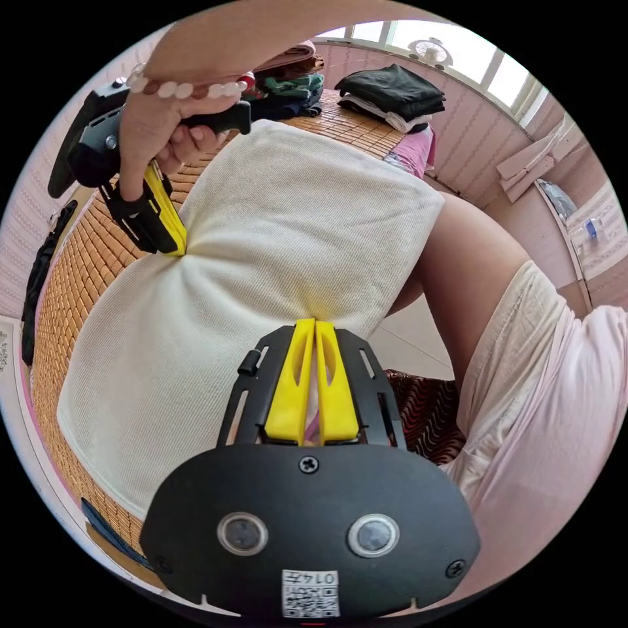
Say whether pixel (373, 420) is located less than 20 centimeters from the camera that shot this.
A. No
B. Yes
B
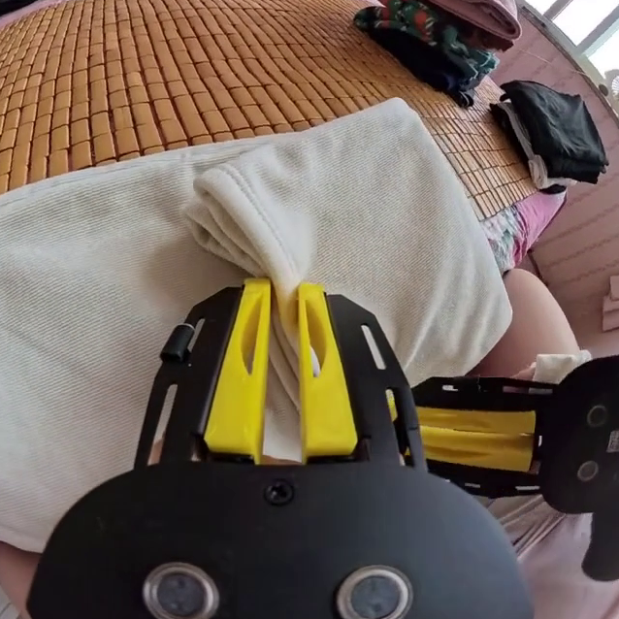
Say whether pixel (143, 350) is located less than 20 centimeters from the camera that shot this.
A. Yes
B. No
A
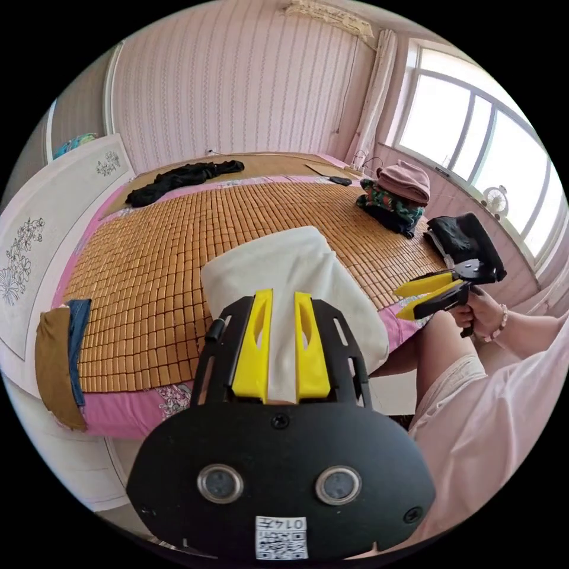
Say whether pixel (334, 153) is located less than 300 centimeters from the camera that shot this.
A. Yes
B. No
A
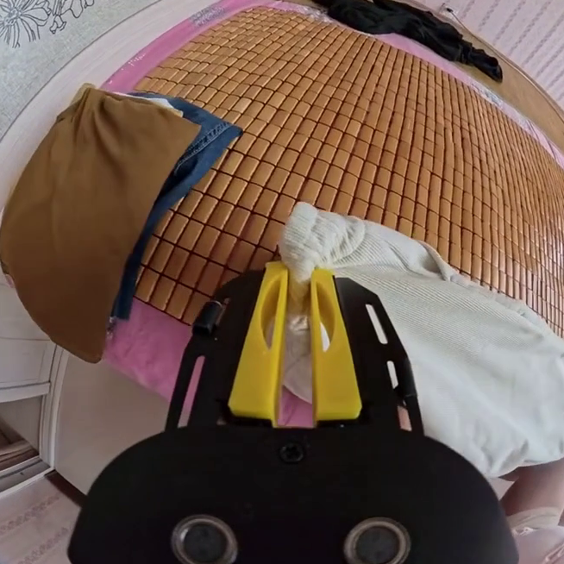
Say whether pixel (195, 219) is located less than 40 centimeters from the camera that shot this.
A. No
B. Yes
B
